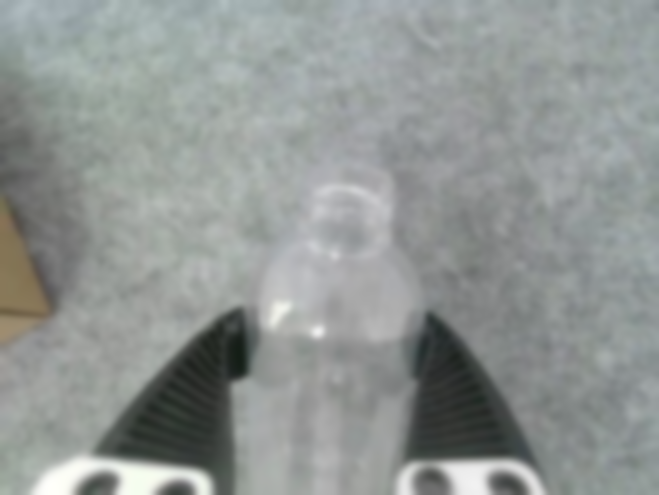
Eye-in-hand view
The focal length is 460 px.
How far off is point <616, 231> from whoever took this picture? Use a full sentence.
Point <616, 231> appears at a camera distance of 0.22 m.
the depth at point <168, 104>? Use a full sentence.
The distance from the camera to point <168, 104> comes out to 0.24 m.
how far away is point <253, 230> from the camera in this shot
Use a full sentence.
The estimated depth of point <253, 230> from the camera is 0.22 m.
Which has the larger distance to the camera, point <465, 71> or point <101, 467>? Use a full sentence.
For point <465, 71> versus point <101, 467>, the deeper object is point <465, 71>.
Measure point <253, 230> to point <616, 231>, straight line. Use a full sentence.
Point <253, 230> and point <616, 231> are 0.17 m apart.
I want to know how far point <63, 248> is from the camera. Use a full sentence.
From where the picture was taken, point <63, 248> is about 0.22 m away.
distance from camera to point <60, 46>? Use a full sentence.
The camera sees point <60, 46> at a depth of 0.25 m.
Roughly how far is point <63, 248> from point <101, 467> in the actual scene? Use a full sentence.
Point <63, 248> and point <101, 467> are 0.18 m apart.
